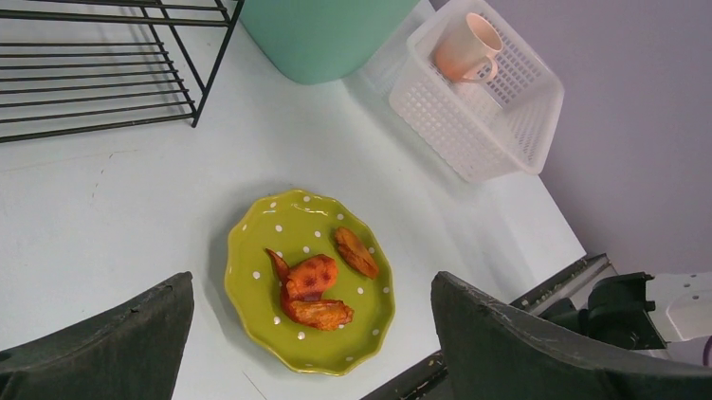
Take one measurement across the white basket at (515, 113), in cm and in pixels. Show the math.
Physical size: about 27.2 cm
Edges: (415, 31), (545, 161)
Apparent size = sqrt((545 - 415)^2 + (161 - 31)^2) = 184 px
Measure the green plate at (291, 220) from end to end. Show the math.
Physical size: about 19.1 cm
Edges: (239, 222), (381, 343)
Apparent size = sqrt((381 - 239)^2 + (343 - 222)^2) = 187 px
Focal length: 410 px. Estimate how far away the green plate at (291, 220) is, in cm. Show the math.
Depth = focal length * physical size / apparent size = 410 * 19.1 / 187 = 41.9 cm
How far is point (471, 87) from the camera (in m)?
0.79
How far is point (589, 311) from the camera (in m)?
0.50
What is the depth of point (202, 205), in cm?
41.3
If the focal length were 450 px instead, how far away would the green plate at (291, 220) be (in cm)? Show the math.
Depth = focal length * physical size / apparent size = 450 * 19.1 / 187 = 46.0 cm
